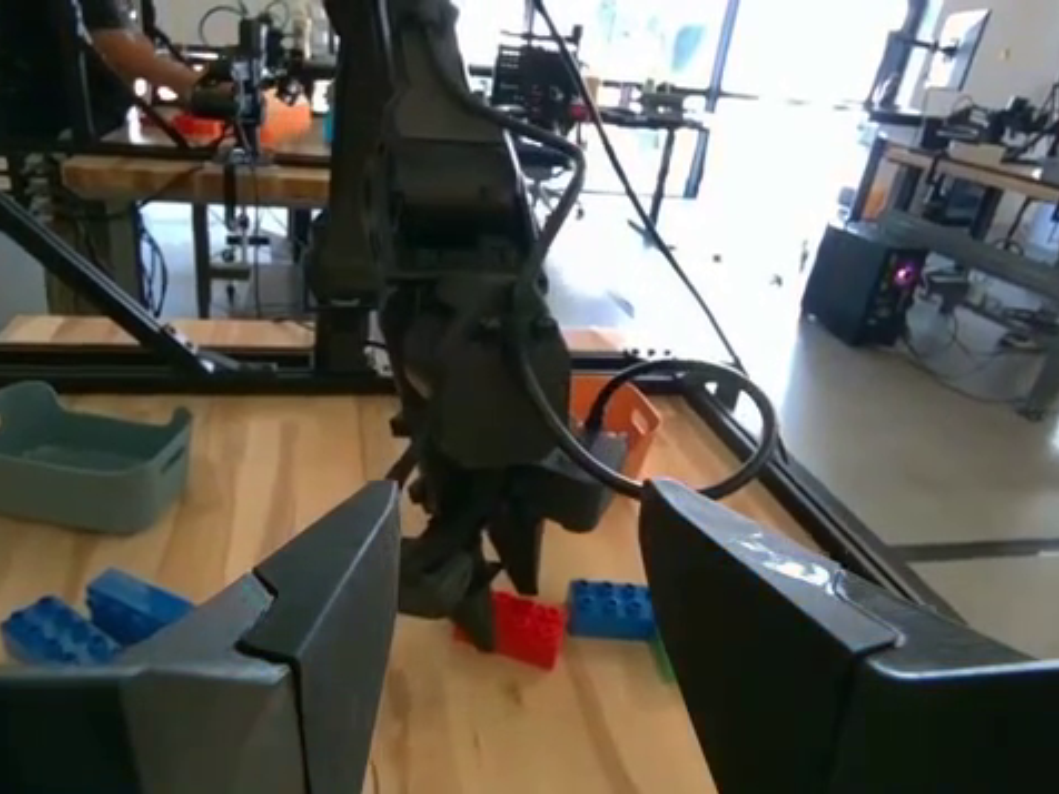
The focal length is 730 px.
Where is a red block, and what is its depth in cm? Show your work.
Location: (526, 621)
Edges: (516, 658), (533, 600)
Size in the image = sqrt((533 - 516)^2 + (658 - 600)^2) = 60 px
Actual size ≈ 3.5 cm
Depth = focal length * actual size / size in the image = 730 * 3.5 / 60 = 42.6 cm
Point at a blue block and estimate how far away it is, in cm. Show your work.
Location: (45, 632)
Edges: (1, 630), (99, 630)
Size in the image = 99 - 1 = 98 px
Actual size ≈ 5.1 cm
Depth = focal length * actual size / size in the image = 730 * 5.1 / 98 = 38.0 cm
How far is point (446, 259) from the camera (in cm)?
33.2
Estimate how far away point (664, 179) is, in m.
4.22
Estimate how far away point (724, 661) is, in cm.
8.1
